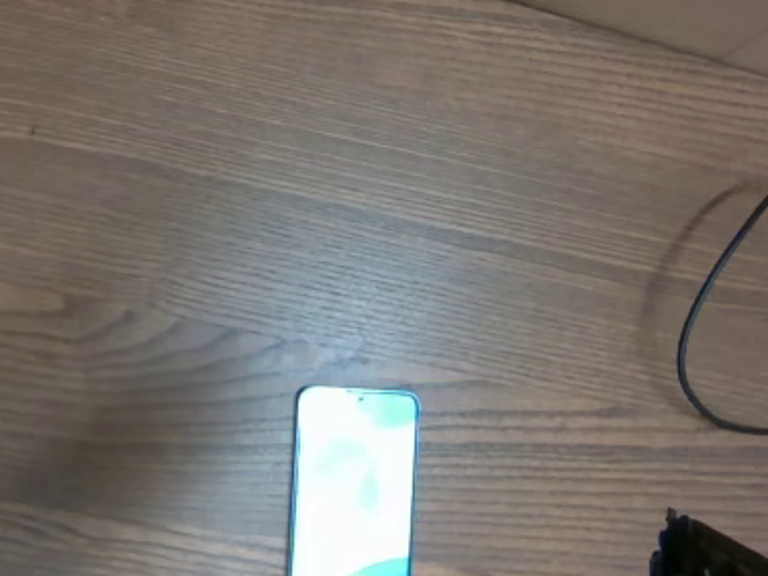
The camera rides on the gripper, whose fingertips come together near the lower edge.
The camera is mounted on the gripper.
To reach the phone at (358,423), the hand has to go right.
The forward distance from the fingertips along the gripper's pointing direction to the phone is 265 mm.
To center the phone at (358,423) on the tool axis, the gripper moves 37 mm to the right and 161 mm down.
